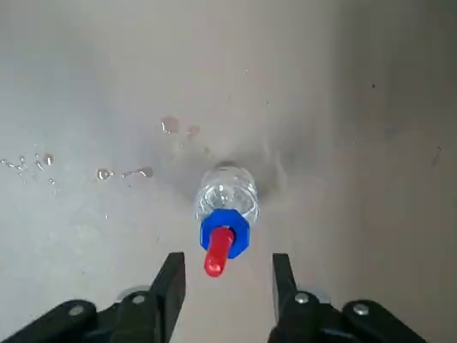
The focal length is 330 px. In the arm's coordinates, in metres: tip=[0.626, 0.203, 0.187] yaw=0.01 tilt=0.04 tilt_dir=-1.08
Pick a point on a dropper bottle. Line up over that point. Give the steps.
Dropper bottle: pixel (228, 201)
Where the gripper would land: (234, 212)
Gap right in the picture ≈ -0.005 m
Gap up in the picture ≈ 0.001 m
Picture right, in the arm's axes = (cos(yaw), sin(yaw)) = (cos(0.01), sin(0.01)) = (1.000, 0.010)
Picture up, in the arm's axes = (-sin(yaw), cos(yaw)) = (-0.010, 1.000)
Move = gap right * picture right + gap up * picture up = -0.005 * (1.000, 0.010) + 0.001 * (-0.010, 1.000) = (-0.005, 0.001) m
Target = tip + move = (0.626, 0.203) + (-0.005, 0.001) = (0.621, 0.204) m
Distance to move = sqrt((-0.005)^2 + 0.001^2) = 0.005 m
Lined up already (within 0.02 m)? 0.005 < 0.02, so yes
